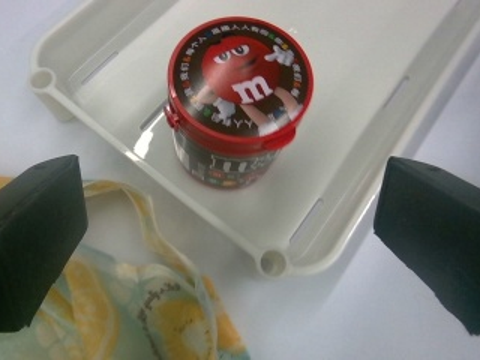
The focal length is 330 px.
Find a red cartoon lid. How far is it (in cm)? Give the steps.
Location: (240, 71)
Edges: (168, 82), (312, 87)
Span in pixels = √((312 − 168)² + (87 − 82)²) = 144 px
Physical span ≈ 6.2 cm
Depth = focal length × physical span ÷ span in pixels = 330 × 6.2 ÷ 144 = 14.2 cm
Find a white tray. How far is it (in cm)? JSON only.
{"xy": [390, 48], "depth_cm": 24.2}
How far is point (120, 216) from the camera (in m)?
0.20
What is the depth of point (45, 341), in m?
0.15
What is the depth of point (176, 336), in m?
0.15
